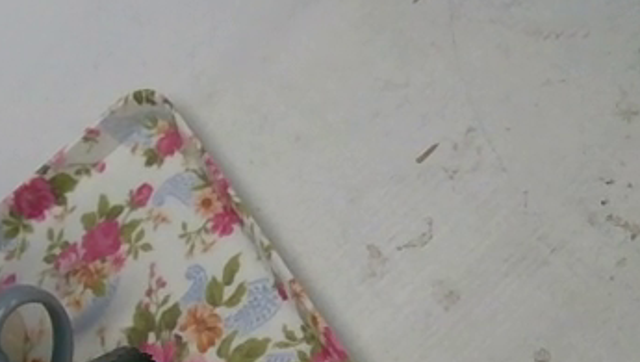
- I want the one farther from the camera, the spot at pixel column 462, row 158 or the spot at pixel column 104, row 231.
= spot at pixel column 104, row 231
- What's the range from the camera to the spot at pixel column 401, row 82 in m? Just the number.
= 0.389
- Could you estimate how far the spot at pixel column 462, row 153 is from the camera in m? Just the number.
= 0.356
- Depth of the spot at pixel column 258, row 348 from the viewer in m? Just the number.
= 0.353
